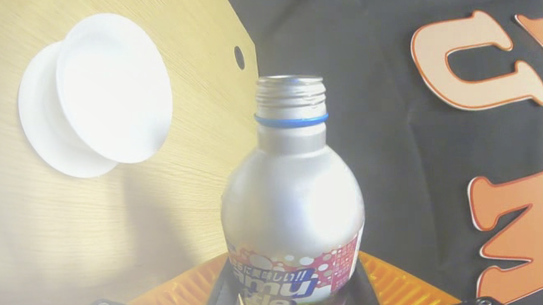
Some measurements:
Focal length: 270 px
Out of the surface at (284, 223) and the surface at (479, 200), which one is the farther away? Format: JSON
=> {"result": "surface at (479, 200)"}
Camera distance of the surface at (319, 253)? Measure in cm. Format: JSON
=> {"result_cm": 9.1}
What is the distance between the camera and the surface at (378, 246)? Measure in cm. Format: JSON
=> {"result_cm": 46.4}
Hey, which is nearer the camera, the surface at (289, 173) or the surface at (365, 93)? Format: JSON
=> {"result": "surface at (289, 173)"}
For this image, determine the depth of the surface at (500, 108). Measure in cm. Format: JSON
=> {"result_cm": 39.5}
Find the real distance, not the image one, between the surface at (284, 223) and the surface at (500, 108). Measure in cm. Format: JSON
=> {"result_cm": 57.7}
